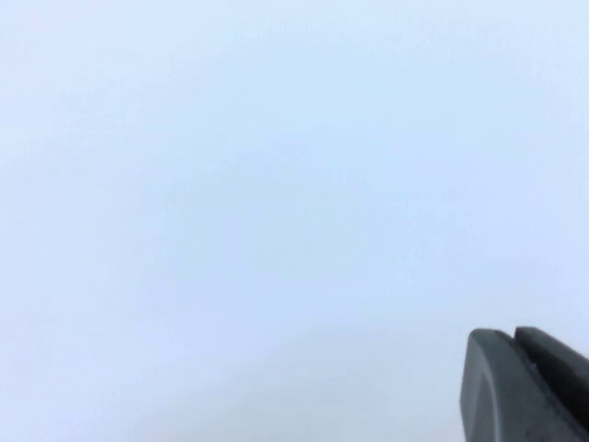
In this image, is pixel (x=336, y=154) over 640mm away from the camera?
no

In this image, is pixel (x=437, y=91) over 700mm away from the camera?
no

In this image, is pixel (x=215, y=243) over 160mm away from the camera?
yes

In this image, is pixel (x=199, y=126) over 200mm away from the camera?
yes

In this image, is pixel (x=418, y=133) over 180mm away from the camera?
yes

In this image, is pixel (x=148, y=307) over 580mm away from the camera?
no

